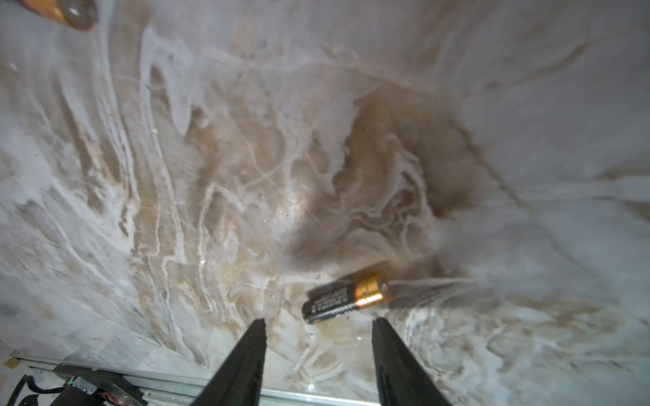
From the lens, the point at column 277, row 240 is about 10 cm away.
Judging by eye, the point at column 339, row 298 is 10 cm from the camera.
Straight-line distance, the point at column 286, row 214 to the point at column 398, row 23: 7 cm.
The actual distance between the point at column 339, row 298 and the point at column 322, row 300 is close to 1 cm.
The depth of the point at column 247, row 259 is 11 cm.
